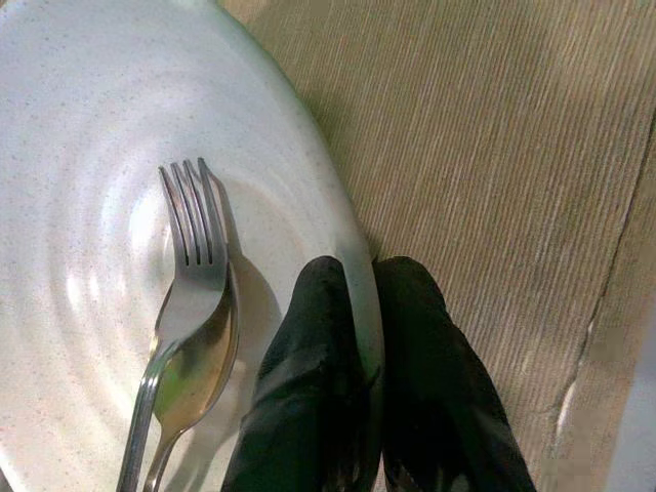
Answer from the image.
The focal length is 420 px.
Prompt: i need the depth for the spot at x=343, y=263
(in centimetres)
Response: 6.8 cm

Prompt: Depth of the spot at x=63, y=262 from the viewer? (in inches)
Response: 6.0 in

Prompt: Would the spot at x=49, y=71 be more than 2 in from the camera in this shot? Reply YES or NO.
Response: YES

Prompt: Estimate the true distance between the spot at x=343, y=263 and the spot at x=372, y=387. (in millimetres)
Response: 20 mm

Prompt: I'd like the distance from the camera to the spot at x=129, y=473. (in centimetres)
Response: 13.7 cm

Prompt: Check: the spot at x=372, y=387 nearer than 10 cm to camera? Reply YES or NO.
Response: YES

